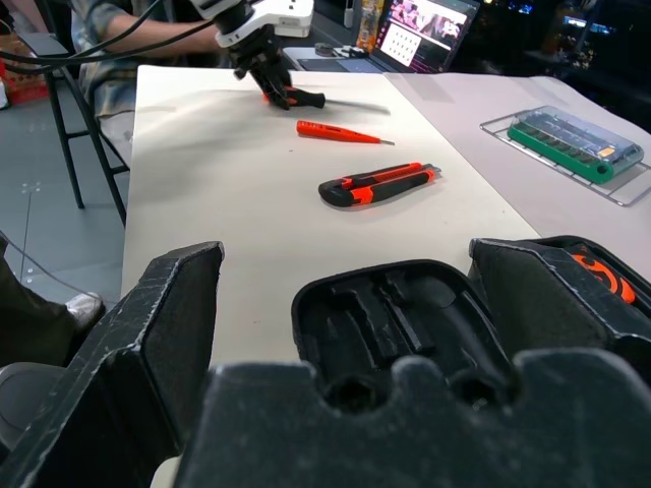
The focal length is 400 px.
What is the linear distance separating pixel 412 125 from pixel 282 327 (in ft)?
1.31

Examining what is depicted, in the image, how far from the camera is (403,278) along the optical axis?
0.31 meters

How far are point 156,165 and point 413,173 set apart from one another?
274 millimetres

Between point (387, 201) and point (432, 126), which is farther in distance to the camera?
point (432, 126)

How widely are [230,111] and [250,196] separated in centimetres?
19.1

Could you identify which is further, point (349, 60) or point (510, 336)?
point (349, 60)

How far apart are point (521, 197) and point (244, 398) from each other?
0.48 metres

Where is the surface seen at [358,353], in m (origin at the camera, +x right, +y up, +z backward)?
(0.025, -0.072, -0.263)

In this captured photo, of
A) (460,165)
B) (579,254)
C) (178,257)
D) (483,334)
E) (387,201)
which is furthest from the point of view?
(460,165)

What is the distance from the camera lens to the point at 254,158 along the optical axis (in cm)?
44.8

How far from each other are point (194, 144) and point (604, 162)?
1.619ft

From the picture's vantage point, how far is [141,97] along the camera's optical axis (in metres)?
0.53

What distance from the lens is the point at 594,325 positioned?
0.196 ft

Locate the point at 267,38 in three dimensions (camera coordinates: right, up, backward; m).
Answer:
(-0.063, 0.246, -0.477)

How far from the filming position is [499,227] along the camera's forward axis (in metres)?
0.41

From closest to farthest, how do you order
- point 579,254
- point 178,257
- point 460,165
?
1. point 178,257
2. point 579,254
3. point 460,165

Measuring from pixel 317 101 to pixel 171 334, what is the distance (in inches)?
21.26

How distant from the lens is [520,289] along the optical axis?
80 mm

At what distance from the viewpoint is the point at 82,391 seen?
0.05 meters

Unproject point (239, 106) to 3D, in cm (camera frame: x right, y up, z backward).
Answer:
(-10.9, 18.6, -54.1)

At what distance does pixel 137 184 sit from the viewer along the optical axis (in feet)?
1.27

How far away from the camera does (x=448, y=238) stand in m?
0.38
